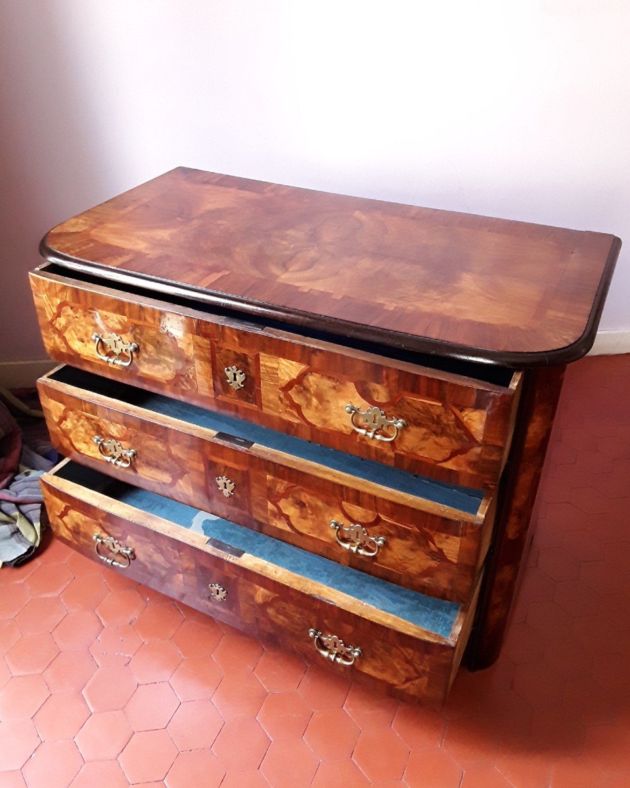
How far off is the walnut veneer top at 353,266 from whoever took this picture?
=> 2.21 m
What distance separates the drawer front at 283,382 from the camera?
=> 2.11 m
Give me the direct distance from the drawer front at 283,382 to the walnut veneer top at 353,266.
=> 0.29 m
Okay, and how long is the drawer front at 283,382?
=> 0.92 m
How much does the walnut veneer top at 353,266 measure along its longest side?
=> 1.09 m
